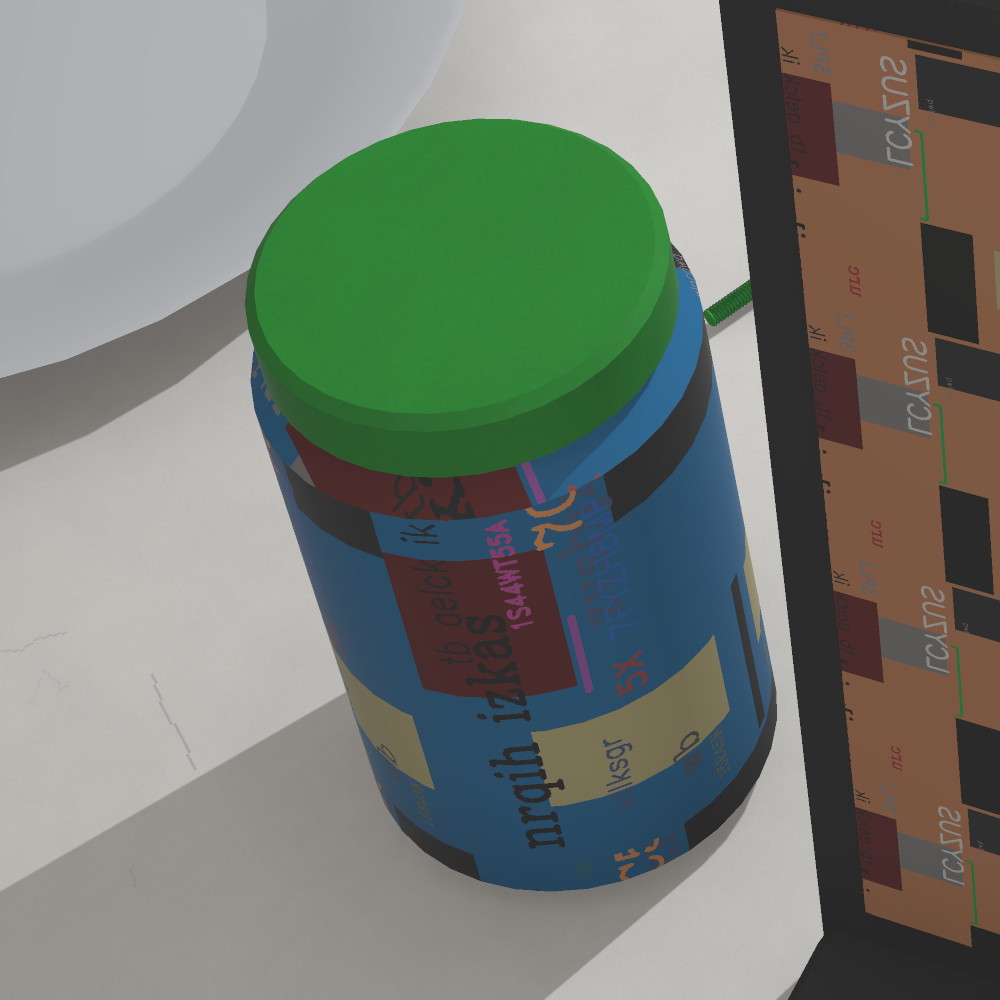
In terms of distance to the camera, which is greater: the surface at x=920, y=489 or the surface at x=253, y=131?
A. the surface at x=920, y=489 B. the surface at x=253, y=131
B
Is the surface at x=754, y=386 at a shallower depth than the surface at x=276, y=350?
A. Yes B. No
B
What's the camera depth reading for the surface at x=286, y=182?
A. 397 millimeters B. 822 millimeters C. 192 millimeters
B
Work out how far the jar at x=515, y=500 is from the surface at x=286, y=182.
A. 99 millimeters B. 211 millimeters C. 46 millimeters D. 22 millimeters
B
